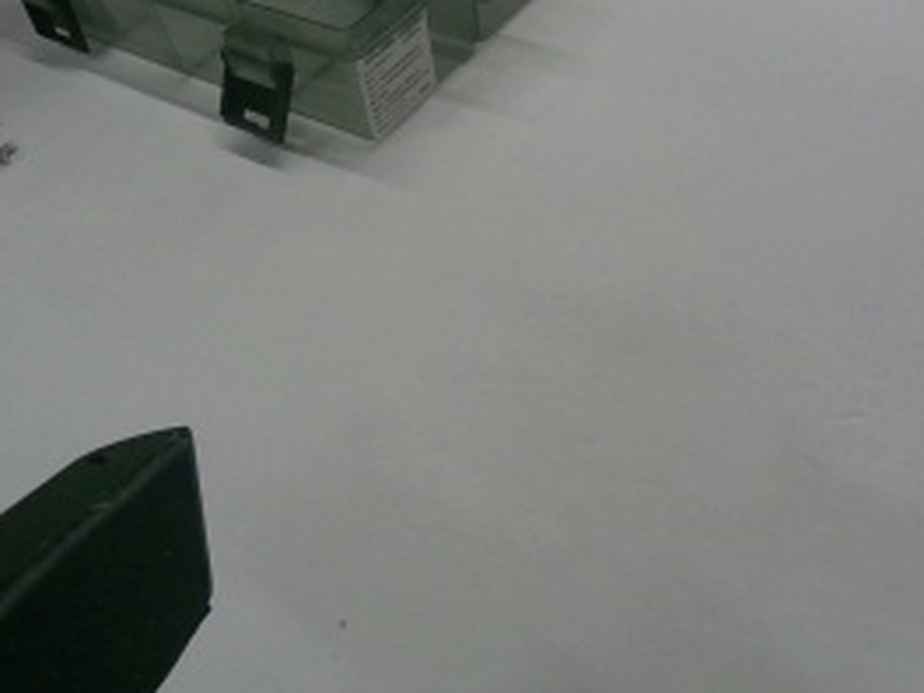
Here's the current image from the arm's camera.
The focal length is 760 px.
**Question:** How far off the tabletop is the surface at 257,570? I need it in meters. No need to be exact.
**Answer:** Its height is 0.00 metres.

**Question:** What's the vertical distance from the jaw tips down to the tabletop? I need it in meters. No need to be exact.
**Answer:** The drop is 0.07 metres.

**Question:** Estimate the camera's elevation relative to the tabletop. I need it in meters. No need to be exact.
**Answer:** The camera is at 0.17 metres.

